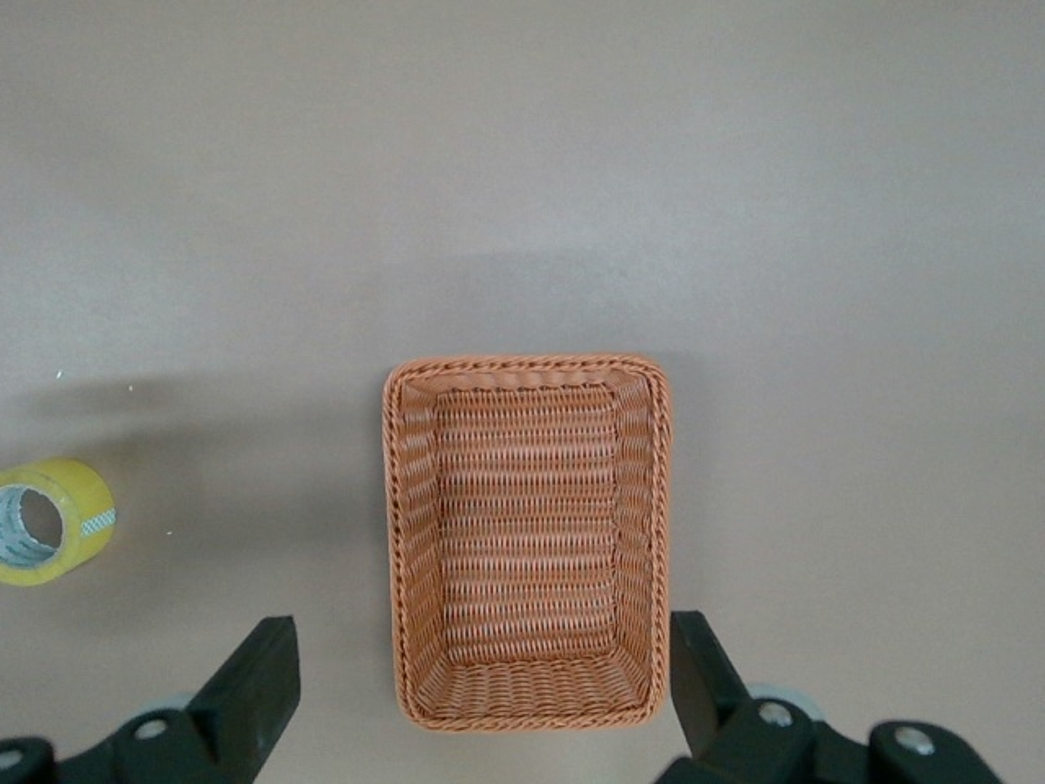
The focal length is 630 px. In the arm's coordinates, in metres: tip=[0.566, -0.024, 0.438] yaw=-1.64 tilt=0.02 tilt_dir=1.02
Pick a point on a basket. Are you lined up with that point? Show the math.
Basket: pixel (528, 461)
Going straight down, the gripper lands at: (519, 409)
Error right in the picture ~ 0.007 m
Error up in the picture ~ -0.050 m
Picture right, in the arm's axes = (cos(yaw), sin(yaw)) = (cos(-1.64), sin(-1.64)) = (-0.069, -0.998)
Picture up, in the arm's axes = (-sin(yaw), cos(yaw)) = (0.998, -0.069)
Move = error right * picture right + error up * picture up = 0.007 * (-0.069, -0.998) + (-0.050) * (0.998, -0.069) = (-0.050, -0.004) m
New position = tip + move = (0.566, -0.024) + (-0.050, -0.004) = (0.516, -0.028) m
Length of the move = sqrt((-0.050)**2 + (-0.004)**2) = 0.050 m
Lined up (within 0.02 m)? 0.050 >= 0.02, so no
